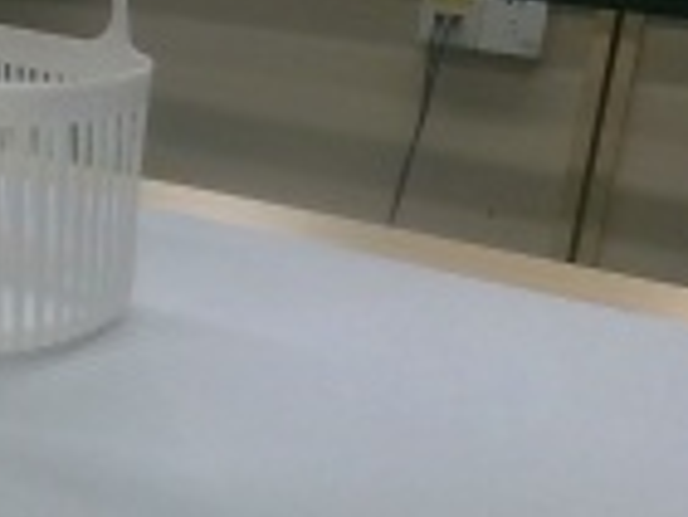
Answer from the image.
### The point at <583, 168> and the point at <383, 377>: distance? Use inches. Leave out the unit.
48.9

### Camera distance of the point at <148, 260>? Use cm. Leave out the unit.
43.9

